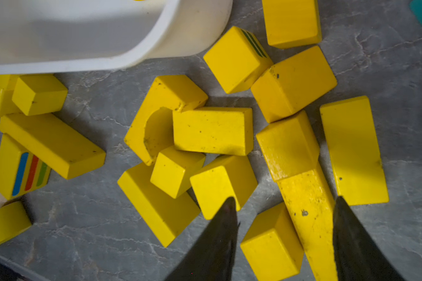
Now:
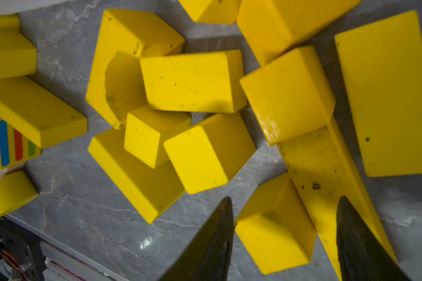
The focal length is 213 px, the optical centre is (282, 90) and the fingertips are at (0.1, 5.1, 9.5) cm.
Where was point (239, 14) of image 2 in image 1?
[253, 85]
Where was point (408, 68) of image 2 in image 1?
[365, 133]
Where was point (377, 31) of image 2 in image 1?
[346, 107]
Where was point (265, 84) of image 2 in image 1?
[273, 139]
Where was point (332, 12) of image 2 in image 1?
[318, 93]
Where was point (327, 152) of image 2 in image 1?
[313, 187]
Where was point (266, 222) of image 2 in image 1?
[265, 241]
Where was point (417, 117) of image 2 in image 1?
[371, 164]
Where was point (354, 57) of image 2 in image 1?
[332, 123]
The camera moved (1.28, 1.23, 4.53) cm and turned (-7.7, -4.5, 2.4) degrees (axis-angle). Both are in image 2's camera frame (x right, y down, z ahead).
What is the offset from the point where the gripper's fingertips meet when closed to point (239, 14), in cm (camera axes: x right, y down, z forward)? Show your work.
Same point in image 1: (253, 85)
Lens distortion: small, but non-square pixels can throw off triangulation
Depth ≈ 10.6 cm
Right of the camera ≈ -2.1 cm
Down from the camera ≈ -3.5 cm
Offset = (right, down, depth) - fingertips = (-2.1, -3.5, 10.6) - (0.1, 5.1, 9.5) = (-2.2, -8.6, 1.1) cm
Would closing now pinch that exact spot? no
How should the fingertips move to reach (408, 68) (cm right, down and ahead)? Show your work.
Same point in image 1: (365, 133)
Lens distortion: small, but non-square pixels can throw off triangulation
Depth ≈ 8.1 cm
Right of the camera = (x - centre x) · depth / focal length = (408 - 282) · 8.1 / 213 = 4.8 cm
Down from the camera = (y - centre y) · depth / focal length = (68 - 90) · 8.1 / 213 = -0.8 cm
Offset = (right, down, depth) - fingertips = (4.8, -0.8, 8.1) - (0.1, 5.1, 9.5) = (4.7, -5.9, -1.4) cm
Would closing now pinch that exact spot? no
